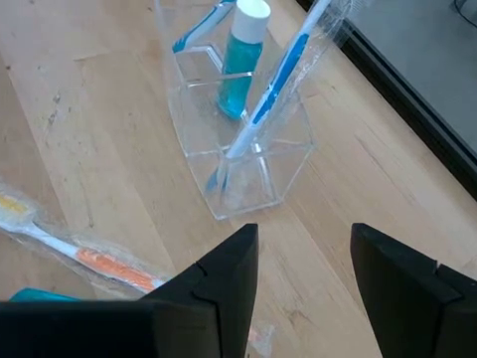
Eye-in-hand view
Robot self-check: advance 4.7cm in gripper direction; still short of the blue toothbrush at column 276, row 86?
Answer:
Yes
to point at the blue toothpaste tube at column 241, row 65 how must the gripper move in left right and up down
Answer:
Left: 3.3cm, up: 5.2cm
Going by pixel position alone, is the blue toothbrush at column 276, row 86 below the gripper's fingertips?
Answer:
No
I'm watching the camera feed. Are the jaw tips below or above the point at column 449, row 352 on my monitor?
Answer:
Above
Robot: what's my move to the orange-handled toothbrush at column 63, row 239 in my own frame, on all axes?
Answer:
Left: 14.2cm, down: 4.9cm, forward: 7.8cm
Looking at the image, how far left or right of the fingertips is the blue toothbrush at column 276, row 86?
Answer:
Left: 0.8cm
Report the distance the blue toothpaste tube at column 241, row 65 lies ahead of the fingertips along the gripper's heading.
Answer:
14.3cm
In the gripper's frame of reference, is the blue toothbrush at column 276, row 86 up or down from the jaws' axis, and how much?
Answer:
Up: 4.1cm
